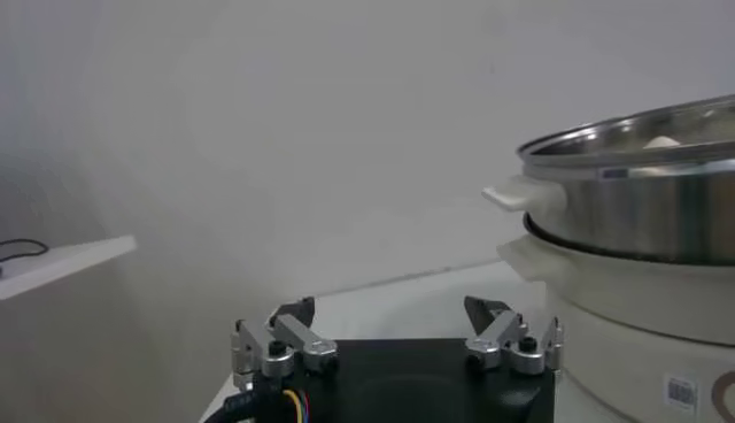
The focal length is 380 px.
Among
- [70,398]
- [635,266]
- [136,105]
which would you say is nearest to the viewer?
[635,266]

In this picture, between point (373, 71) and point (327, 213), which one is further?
point (327, 213)

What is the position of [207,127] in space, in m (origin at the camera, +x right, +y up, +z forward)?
(-0.288, 0.154, 0.660)

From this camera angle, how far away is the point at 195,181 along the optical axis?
0.68 metres

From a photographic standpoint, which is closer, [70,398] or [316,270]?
[316,270]

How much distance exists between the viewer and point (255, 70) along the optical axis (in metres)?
0.63

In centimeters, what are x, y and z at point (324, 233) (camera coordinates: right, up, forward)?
(-8.6, -3.4, 69.3)

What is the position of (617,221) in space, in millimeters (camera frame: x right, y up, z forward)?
(167, -4, 254)

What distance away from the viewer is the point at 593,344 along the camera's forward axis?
305 mm

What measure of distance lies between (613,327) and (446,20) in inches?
20.09

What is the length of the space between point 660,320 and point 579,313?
65 millimetres

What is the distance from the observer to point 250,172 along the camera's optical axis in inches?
26.58

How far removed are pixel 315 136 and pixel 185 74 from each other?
244mm

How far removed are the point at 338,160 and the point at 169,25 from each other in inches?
14.05

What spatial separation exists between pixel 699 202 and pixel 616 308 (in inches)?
3.91

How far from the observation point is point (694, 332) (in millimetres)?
241

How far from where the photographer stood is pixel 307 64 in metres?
0.63

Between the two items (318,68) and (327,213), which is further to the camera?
(327,213)

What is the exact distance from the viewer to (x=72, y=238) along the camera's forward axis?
723mm

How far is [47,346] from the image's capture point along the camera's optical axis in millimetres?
784

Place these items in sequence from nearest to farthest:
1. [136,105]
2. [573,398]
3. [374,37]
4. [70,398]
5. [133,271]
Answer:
[573,398] < [374,37] < [136,105] < [133,271] < [70,398]

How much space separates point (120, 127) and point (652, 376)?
2.659 ft

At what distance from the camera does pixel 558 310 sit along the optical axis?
0.35 metres
